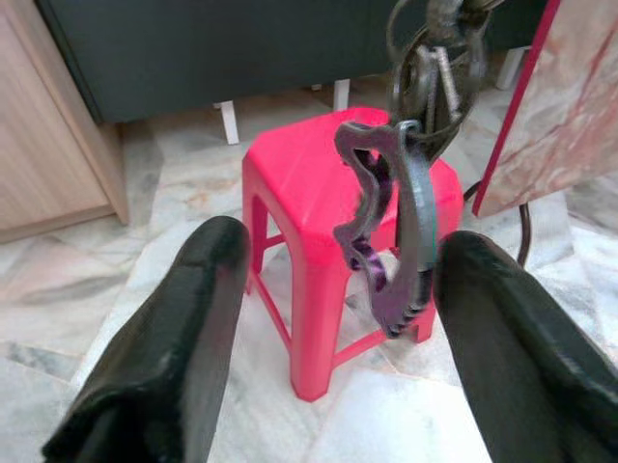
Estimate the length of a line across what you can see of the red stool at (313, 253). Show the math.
Real span ≈ 54.3 cm
Edge pixels: (312, 399), (315, 118)
Apparent span = √((315 - 312)² + (399 - 118)²) = 281 px
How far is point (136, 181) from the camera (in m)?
1.229
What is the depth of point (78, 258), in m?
1.029
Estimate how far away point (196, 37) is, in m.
0.959
